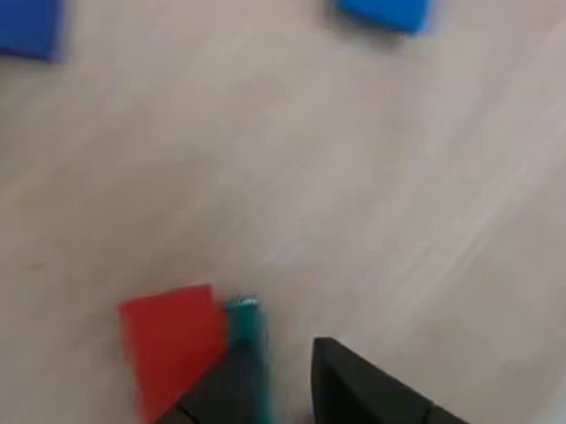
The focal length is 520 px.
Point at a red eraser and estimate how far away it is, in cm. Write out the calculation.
Location: (174, 324)
Endpoints: (132, 363), (224, 339)
Span in pixels = sqrt((224 - 132)^2 + (363 - 339)^2) = 95 px
Physical span: about 1.9 cm
Distance from the camera = focal length * physical span / span in pixels = 520 * 1.9 / 95 = 10.4 cm
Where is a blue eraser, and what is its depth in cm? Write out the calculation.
Location: (386, 0)
Endpoints: (339, 5), (428, 5)
Span in pixels = 428 - 339 = 89 px
Physical span: about 1.9 cm
Distance from the camera = focal length * physical span / span in pixels = 520 * 1.9 / 89 = 11.1 cm
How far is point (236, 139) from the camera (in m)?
0.107
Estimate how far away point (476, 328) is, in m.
0.125
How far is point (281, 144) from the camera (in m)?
0.110
